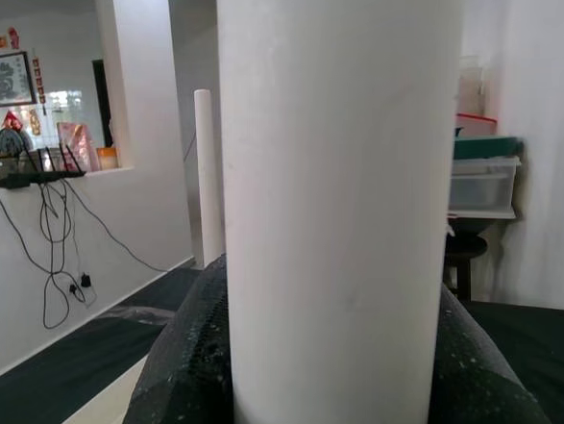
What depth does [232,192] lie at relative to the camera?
6.0cm

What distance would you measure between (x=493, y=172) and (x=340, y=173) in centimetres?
113.1

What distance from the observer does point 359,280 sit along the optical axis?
56 mm

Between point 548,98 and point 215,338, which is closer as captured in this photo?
point 215,338

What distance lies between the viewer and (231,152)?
2.36 inches

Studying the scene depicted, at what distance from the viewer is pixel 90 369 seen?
554 mm

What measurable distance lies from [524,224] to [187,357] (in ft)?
3.635

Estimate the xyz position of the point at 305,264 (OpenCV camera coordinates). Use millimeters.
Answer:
(3, 8, 56)

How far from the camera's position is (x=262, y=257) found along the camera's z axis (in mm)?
57

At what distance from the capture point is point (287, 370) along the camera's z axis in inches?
2.24

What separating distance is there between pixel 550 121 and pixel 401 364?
3.418 feet

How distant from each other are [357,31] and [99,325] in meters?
0.745

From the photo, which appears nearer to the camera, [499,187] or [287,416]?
[287,416]

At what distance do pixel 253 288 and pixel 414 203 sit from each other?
0.028m

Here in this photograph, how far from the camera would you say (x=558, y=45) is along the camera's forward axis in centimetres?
87.0

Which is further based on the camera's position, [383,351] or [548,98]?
[548,98]

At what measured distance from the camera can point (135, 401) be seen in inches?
2.31

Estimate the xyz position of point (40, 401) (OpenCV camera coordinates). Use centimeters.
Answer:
(-30.9, 24.2, 48.9)

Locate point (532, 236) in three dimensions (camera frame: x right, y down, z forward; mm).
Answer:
(592, 59, 930)

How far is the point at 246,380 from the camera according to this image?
0.060m

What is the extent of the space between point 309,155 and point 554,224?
3.213 ft
